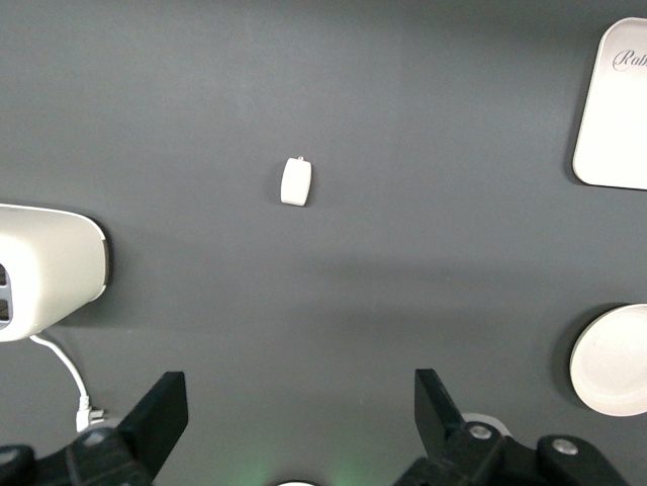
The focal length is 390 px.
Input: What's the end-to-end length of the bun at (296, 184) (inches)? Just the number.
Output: 3
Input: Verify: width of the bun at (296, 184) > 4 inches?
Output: no
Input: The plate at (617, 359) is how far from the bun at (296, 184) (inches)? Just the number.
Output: 23
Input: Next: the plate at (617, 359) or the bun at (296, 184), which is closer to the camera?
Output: bun
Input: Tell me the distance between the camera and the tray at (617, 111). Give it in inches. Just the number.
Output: 22
